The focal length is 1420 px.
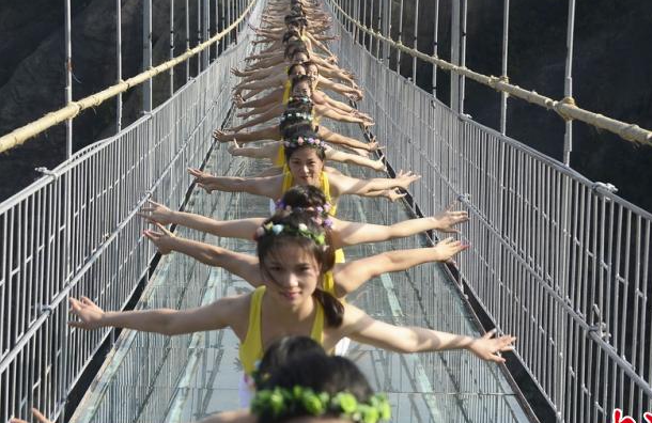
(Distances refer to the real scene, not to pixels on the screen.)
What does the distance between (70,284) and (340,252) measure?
1925 millimetres

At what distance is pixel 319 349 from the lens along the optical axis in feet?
9.21

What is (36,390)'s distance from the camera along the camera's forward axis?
5.30 m

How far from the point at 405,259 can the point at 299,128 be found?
2.01m

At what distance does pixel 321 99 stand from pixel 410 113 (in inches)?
34.2

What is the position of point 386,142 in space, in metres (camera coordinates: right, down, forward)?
(0.70, -0.80, 16.42)

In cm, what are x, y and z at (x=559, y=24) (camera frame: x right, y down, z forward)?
(877, -705, 5342)

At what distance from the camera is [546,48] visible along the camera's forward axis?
174 ft

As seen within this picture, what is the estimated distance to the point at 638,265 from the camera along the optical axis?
4.74m

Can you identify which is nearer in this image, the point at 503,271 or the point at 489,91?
the point at 503,271

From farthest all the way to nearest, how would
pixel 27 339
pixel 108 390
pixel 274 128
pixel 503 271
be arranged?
pixel 274 128
pixel 503 271
pixel 108 390
pixel 27 339

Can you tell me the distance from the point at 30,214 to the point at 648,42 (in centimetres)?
4691

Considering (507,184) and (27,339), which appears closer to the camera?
(27,339)

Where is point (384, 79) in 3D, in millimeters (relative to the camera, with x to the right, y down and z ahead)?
(715, -1620, 17391)

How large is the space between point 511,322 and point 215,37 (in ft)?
45.5

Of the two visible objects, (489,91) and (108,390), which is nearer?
(108,390)

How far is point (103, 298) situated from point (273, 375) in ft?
14.7

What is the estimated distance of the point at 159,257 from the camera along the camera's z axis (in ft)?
31.5

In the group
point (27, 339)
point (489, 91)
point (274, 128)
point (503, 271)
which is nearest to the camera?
point (27, 339)

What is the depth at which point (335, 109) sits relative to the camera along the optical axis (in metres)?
14.0

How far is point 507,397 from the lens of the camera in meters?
6.49

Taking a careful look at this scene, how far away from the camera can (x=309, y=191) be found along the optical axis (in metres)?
6.23

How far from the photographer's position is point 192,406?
6.42 meters
